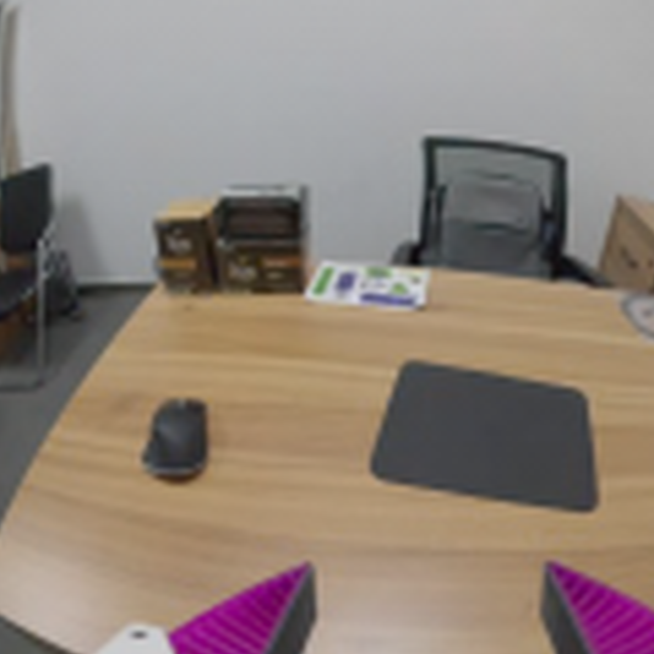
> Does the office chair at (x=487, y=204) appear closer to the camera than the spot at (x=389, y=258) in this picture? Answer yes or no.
Yes
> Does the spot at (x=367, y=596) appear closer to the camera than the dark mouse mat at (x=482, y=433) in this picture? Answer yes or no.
Yes
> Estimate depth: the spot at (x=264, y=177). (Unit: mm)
1966 mm
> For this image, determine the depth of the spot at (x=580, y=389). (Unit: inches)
23.0 in
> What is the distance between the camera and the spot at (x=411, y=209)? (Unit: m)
1.932 m
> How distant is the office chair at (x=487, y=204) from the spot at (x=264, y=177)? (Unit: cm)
110.7 cm
